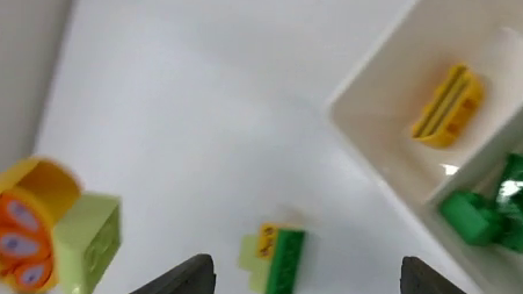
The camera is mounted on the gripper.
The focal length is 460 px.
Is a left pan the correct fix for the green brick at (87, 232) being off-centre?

yes

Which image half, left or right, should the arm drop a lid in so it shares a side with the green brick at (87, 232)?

left

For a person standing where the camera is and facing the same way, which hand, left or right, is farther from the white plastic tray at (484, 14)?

left

